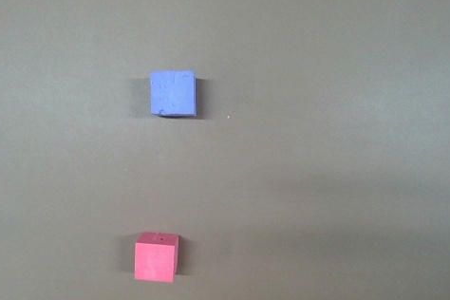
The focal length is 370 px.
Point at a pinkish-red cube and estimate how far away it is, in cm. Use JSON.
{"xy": [155, 247], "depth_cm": 55.5}
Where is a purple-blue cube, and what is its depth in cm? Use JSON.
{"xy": [172, 87], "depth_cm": 51.5}
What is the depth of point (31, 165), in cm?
59.6
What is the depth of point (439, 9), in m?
0.544
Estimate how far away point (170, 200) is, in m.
0.602
